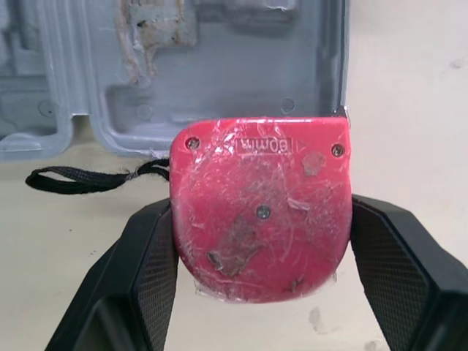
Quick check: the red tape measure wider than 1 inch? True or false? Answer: True
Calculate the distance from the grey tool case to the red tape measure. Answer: 3.7 inches
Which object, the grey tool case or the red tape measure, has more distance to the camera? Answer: The grey tool case
